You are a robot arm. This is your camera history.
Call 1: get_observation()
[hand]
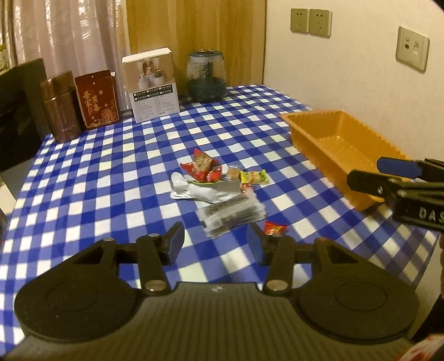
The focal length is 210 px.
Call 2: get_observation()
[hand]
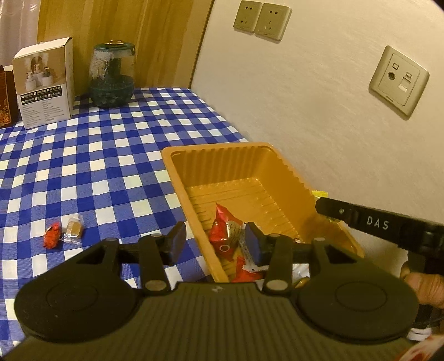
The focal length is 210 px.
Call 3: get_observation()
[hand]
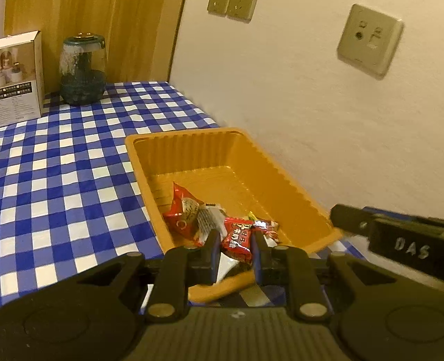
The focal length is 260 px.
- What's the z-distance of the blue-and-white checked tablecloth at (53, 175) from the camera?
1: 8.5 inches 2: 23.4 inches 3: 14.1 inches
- 3
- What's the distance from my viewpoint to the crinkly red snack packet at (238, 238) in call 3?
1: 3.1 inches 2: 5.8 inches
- 2
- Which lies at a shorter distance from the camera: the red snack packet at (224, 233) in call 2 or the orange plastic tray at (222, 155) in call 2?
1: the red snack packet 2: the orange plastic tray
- 1
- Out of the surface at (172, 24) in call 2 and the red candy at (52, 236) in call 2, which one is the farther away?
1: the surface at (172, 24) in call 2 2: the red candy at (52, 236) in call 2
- 1
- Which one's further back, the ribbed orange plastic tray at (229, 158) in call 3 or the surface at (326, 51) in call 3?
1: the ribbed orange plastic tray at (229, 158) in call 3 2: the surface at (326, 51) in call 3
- 1
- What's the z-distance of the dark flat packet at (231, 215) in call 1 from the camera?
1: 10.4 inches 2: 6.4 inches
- 1
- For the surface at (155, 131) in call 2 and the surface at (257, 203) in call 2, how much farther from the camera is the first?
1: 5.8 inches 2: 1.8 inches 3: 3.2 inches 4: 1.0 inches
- 3
